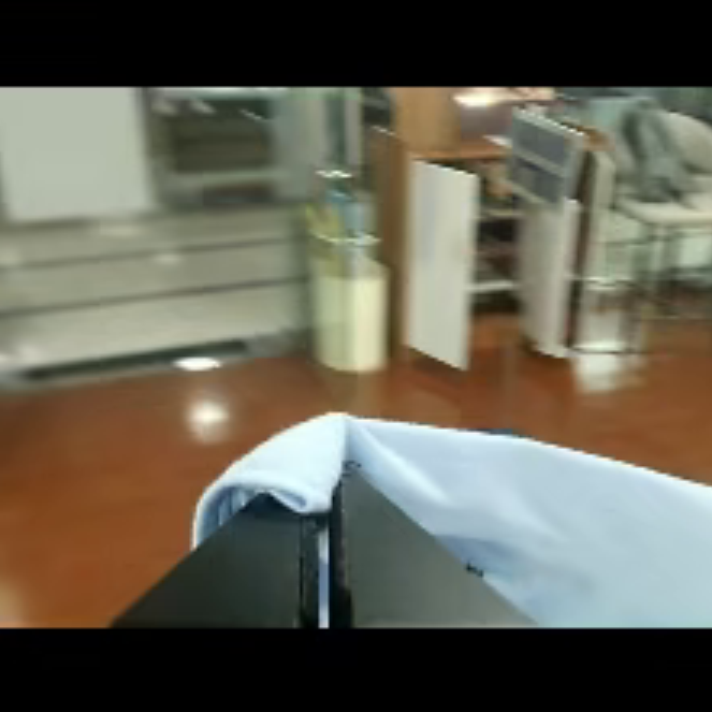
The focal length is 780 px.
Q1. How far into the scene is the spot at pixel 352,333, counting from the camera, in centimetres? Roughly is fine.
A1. 302 centimetres

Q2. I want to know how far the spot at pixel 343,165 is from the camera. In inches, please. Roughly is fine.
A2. 119 inches

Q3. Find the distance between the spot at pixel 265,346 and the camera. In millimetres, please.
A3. 3254 millimetres

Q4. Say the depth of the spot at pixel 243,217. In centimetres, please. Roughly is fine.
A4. 301 centimetres

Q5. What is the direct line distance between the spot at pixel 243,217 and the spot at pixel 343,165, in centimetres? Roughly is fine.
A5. 44 centimetres

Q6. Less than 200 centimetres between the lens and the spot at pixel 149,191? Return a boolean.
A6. false

